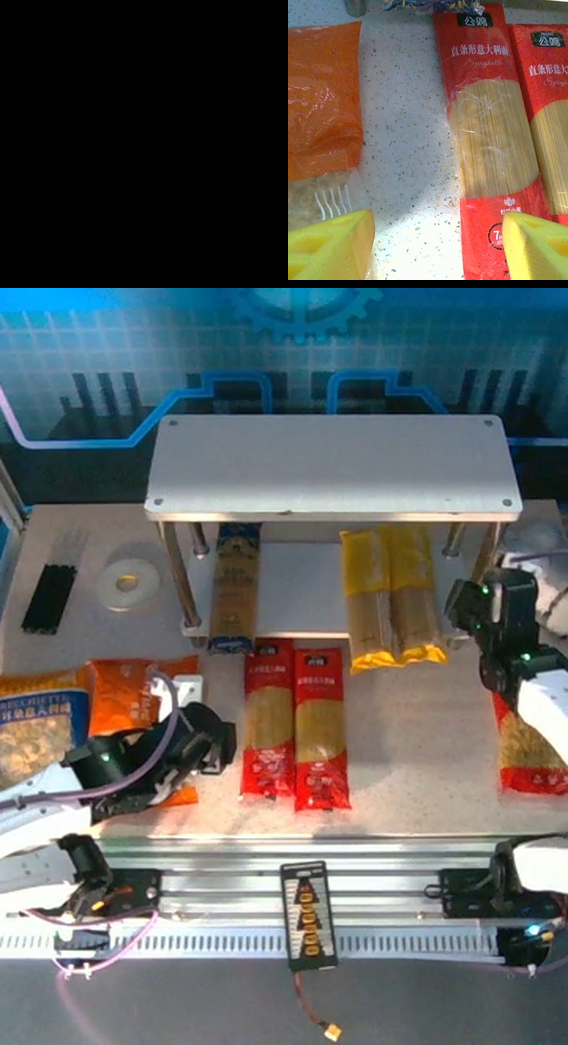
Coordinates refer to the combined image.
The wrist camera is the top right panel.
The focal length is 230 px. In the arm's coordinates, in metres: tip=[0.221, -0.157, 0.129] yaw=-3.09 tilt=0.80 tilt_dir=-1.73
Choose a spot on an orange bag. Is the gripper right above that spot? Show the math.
Orange bag: pixel (300, 99)
Where the gripper would land: (410, 217)
Gap right in the picture: about -0.092 m
Gap up in the picture: about 0.087 m
Picture right, in the arm's axes = (cos(yaw), sin(yaw)) = (cos(-3.09), sin(-3.09)) = (-0.999, -0.052)
Picture up, in the arm's axes = (-sin(yaw), cos(yaw)) = (0.052, -0.999)
Move = gap right * picture right + gap up * picture up = -0.092 * (-0.999, -0.052) + 0.087 * (0.052, -0.999) = (0.096, -0.082) m
Goal = tip + move = (0.221, -0.157) + (0.096, -0.082) = (0.317, -0.239) m
Length of the move = sqrt(0.096^2 + (-0.082)^2) = 0.126 m
Lined up (within 0.02 m)? 0.126 >= 0.02, so no
